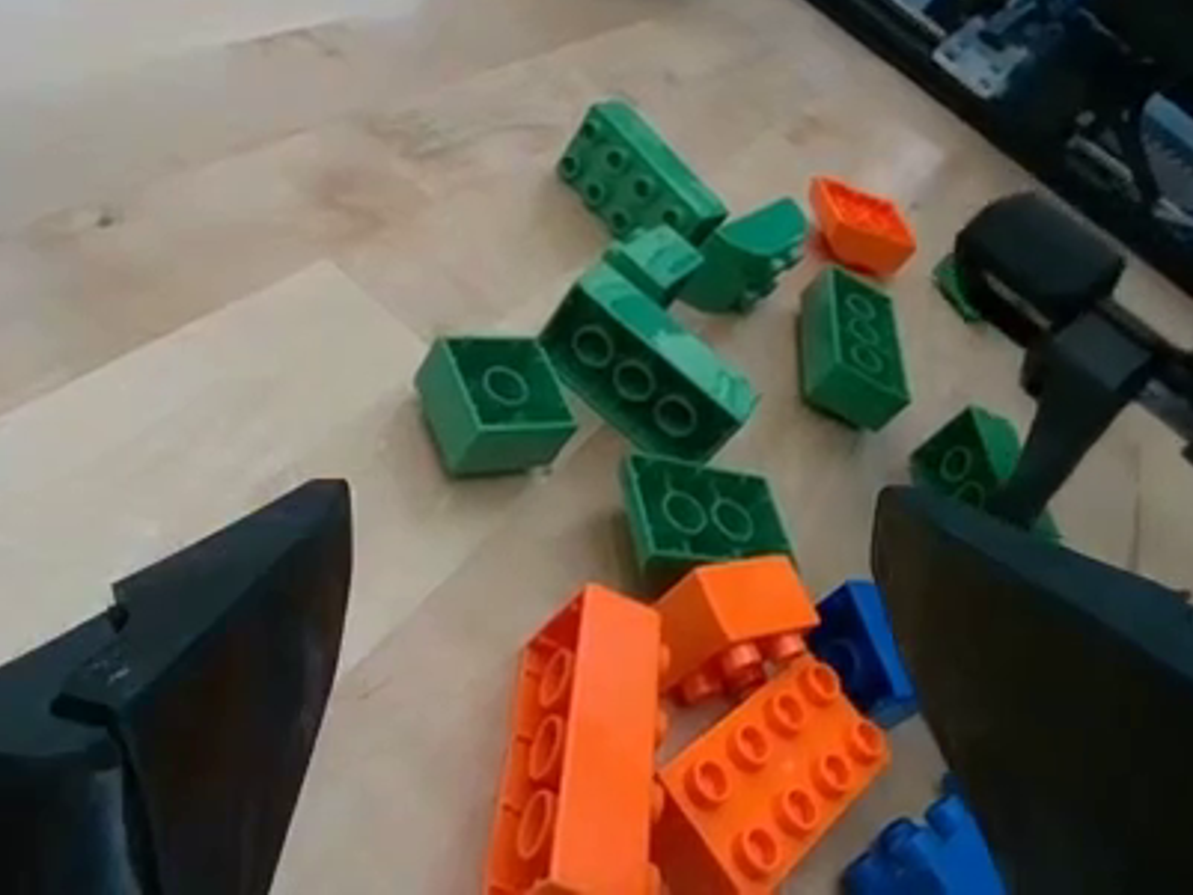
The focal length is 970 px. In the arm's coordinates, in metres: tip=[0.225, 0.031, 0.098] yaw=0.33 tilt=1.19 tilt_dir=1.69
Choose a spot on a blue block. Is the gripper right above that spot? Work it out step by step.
Blue block: pixel (852, 640)
Where the gripper would land: (303, 855)
Gap right in the image: about 0.128 m
Gap up in the image: about 0.063 m
Image right, in the arm's axes = (cos(yaw), sin(yaw)) = (cos(0.33), sin(0.33)) = (0.946, 0.324)
Image up, in the arm's axes = (-sin(yaw), cos(yaw)) = (-0.324, 0.946)
Move = gap right * image right + gap up * image up = 0.128 * (0.946, 0.324) + 0.063 * (-0.324, 0.946) = (0.101, 0.101) m
New position = tip + move = (0.225, 0.031) + (0.101, 0.101) = (0.326, 0.132) m
Length of the move = sqrt(0.101^2 + 0.101^2) = 0.143 m
Lined up (within 0.02 m)? 0.143 >= 0.02, so no
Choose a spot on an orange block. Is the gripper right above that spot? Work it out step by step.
Orange block: pixel (575, 816)
Where the gripper would land: (303, 855)
Gap right in the image: about 0.041 m
Gap up in the image: about 0.004 m
Image right, in the arm's axes = (cos(yaw), sin(yaw)) = (cos(0.33), sin(0.33)) = (0.946, 0.324)
Image up, in the arm's axes = (-sin(yaw), cos(yaw)) = (-0.324, 0.946)
Move = gap right * image right + gap up * image up = 0.041 * (0.946, 0.324) + 0.004 * (-0.324, 0.946) = (0.037, 0.017) m
New position = tip + move = (0.225, 0.031) + (0.037, 0.017) = (0.262, 0.048) m
Length of the move = sqrt(0.037^2 + 0.017^2) = 0.041 m
Lined up (within 0.02 m)? 0.041 >= 0.02, so no
